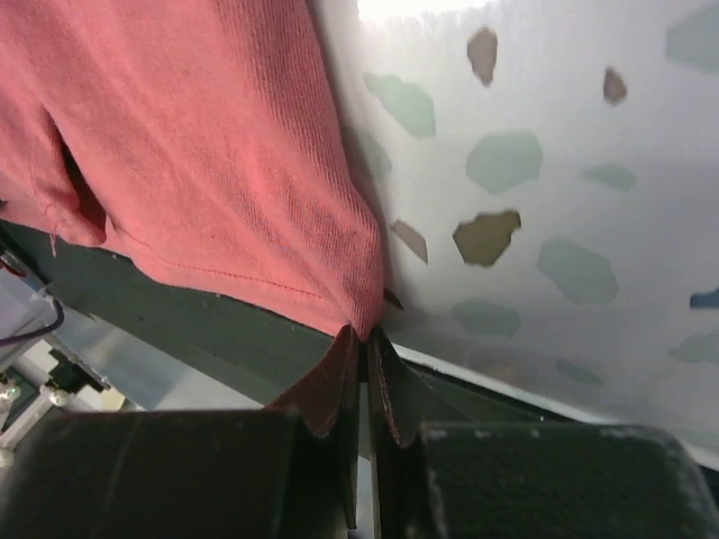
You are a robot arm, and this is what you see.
Prompt: Depth estimate for pixel <189, 249>, please. (in meters)
Response: The depth is 0.160 metres.

Prompt: Tell which is farther away: pixel <492, 451> or pixel <62, 87>.
Response: My answer is pixel <62, 87>.

Prompt: Depth estimate for pixel <612, 179>, please. (in meters)
Response: Depth: 0.071 metres.

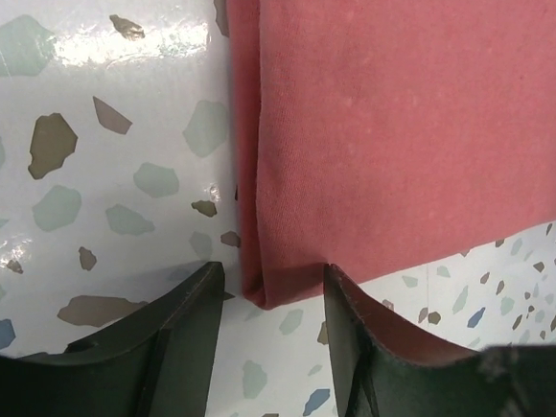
Prompt: Depth estimate for pixel <148, 186>, please. (in meters)
Response: The depth is 0.133 metres.

Prompt: Tell which is farther away: pixel <107, 198> or pixel <531, 38>.
Response: My answer is pixel <531, 38>.

Prompt: Depth estimate for pixel <312, 258>, please. (in meters)
Response: Depth: 0.149 metres.

